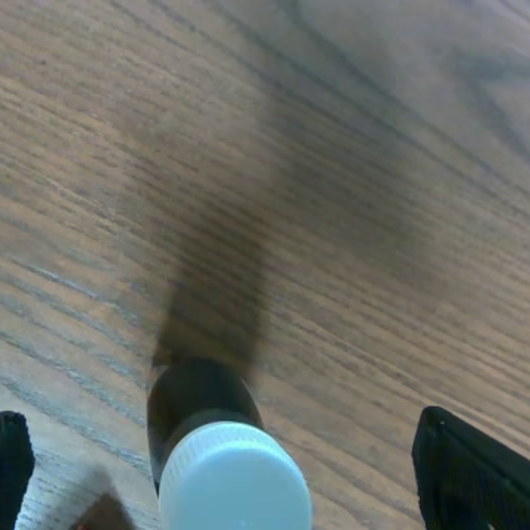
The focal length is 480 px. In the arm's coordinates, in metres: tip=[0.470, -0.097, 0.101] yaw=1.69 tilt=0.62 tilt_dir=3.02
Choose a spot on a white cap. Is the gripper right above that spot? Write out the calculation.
White cap: pixel (234, 479)
Where the gripper would land: (206, 434)
Gap right in the image ~ 0.005 m
Gap up in the image ~ -0.008 m
Image right, in the arm's axes = (cos(yaw), sin(yaw)) = (cos(1.69), sin(1.69)) = (-0.119, 0.993)
Image up, in the arm's axes = (-sin(yaw), cos(yaw)) = (-0.993, -0.119)
Move = gap right * image right + gap up * image up = 0.005 * (-0.119, 0.993) + (-0.008) * (-0.993, -0.119) = (0.007, 0.006) m
Target = tip + move = (0.470, -0.097) + (0.007, 0.006) = (0.477, -0.091) m
Length of the move = sqrt(0.007**2 + 0.006**2) = 0.009 m
Lined up (within 0.02 m)? 0.009 < 0.02, so yes
